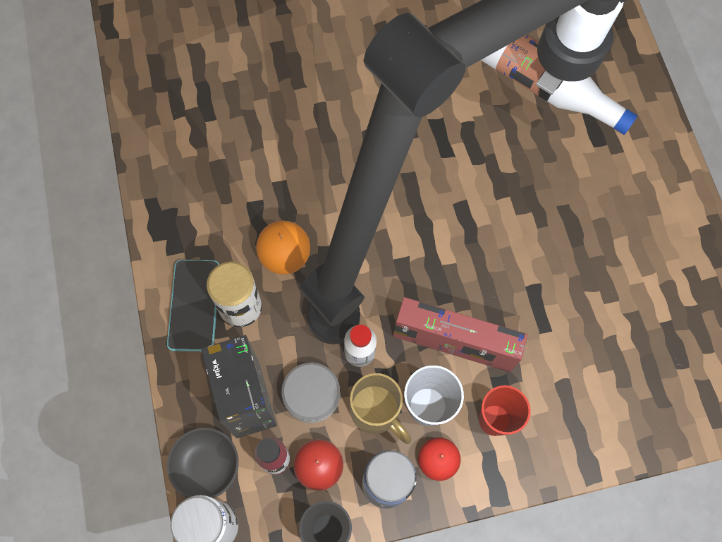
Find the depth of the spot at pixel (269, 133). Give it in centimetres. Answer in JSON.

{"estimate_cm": 135.0}

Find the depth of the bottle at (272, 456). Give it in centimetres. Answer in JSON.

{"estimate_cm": 106.3}

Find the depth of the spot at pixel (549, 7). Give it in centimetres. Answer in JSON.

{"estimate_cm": 75.7}

